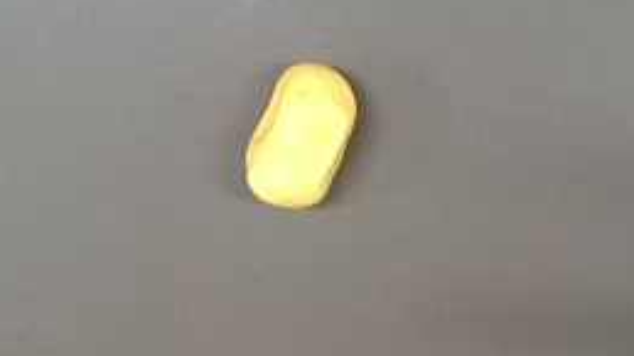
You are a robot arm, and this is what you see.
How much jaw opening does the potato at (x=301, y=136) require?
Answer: Around 59 mm across.
